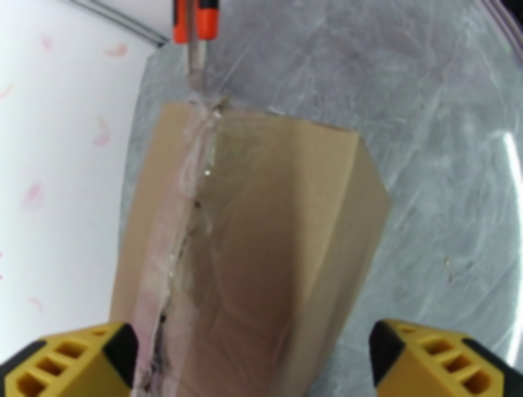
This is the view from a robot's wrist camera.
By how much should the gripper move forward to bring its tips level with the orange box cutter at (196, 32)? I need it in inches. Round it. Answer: ~4 inches
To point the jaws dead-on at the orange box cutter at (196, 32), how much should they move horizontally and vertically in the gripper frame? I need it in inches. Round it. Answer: left: 1 inch, then up: 4 inches
